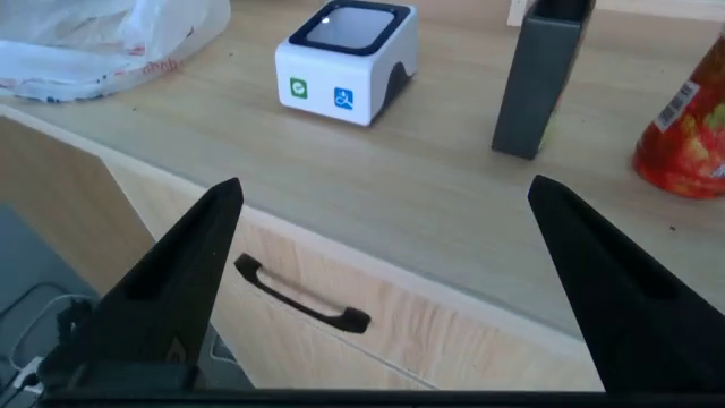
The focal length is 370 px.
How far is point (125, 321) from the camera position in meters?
0.068

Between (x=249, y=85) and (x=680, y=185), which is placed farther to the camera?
(x=249, y=85)

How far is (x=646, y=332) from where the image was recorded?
7.1 cm

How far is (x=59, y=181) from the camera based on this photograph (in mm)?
784

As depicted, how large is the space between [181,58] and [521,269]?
1.307 feet

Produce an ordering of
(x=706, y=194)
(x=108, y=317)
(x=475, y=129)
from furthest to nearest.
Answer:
(x=475, y=129) > (x=706, y=194) > (x=108, y=317)

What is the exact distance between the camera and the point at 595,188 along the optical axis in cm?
24.9

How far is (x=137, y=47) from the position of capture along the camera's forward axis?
365mm

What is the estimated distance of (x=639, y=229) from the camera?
0.225 meters

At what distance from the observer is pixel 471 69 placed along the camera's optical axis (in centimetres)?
36.5

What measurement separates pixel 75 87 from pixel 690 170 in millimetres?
509

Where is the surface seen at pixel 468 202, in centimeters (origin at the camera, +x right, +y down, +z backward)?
(7.4, -0.1, -25.0)

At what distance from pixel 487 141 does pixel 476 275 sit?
0.122m

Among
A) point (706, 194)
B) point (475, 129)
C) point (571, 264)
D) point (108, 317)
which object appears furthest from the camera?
point (475, 129)

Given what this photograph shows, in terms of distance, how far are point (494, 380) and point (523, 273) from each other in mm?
166

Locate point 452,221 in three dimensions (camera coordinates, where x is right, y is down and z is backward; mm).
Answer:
(60, 12, -241)

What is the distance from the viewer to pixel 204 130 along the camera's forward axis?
319 millimetres

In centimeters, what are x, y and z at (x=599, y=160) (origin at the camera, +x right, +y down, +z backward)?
(17.6, -3.2, -26.7)

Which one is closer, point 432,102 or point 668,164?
point 668,164

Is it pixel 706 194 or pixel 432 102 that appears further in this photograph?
pixel 432 102

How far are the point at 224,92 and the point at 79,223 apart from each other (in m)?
0.763

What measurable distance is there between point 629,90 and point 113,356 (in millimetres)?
412

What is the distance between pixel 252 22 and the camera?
1.545 ft
